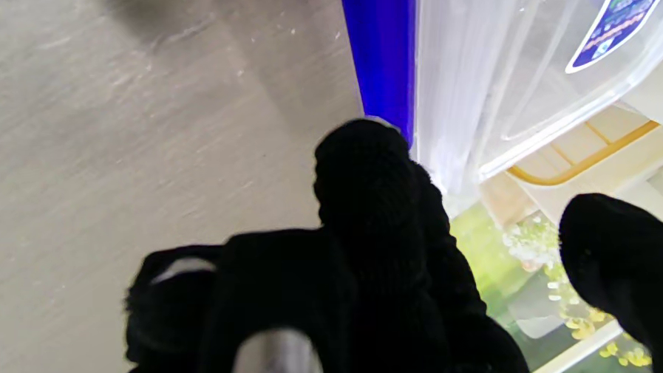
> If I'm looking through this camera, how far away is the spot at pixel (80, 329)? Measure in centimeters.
29.4cm.
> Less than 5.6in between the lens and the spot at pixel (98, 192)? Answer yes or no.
No.
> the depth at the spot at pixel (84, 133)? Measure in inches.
6.1in.
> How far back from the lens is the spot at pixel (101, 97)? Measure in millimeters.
145mm.
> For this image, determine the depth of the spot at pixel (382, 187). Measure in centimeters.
6.7cm.
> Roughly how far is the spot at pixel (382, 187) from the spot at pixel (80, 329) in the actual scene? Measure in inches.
12.0in.
